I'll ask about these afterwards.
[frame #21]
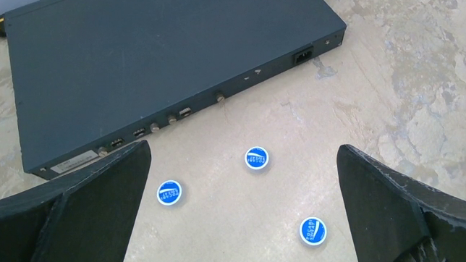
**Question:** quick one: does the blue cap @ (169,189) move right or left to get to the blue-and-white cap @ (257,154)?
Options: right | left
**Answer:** right

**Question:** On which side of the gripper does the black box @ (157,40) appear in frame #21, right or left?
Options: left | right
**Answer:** left

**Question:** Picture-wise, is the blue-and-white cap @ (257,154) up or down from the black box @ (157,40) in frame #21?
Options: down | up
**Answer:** down

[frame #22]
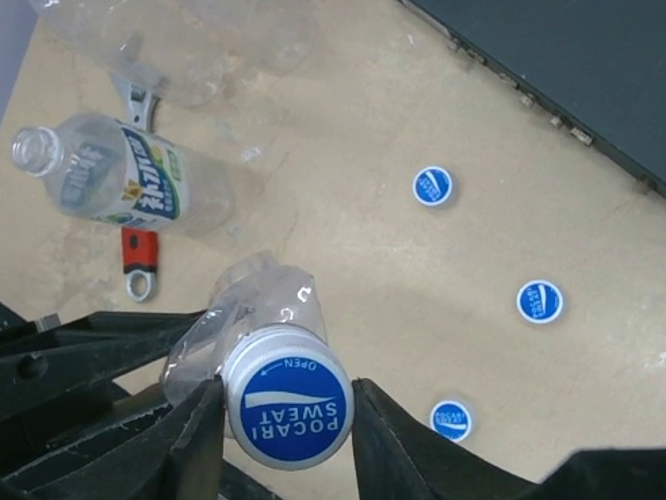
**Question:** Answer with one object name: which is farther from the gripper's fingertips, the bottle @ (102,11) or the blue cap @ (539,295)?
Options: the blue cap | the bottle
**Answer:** the bottle

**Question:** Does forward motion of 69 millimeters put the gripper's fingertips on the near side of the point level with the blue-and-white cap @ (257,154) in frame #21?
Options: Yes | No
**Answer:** Yes

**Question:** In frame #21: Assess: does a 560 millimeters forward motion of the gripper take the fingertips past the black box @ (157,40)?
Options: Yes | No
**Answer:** Yes

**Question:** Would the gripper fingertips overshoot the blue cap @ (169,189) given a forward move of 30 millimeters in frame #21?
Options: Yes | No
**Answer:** No

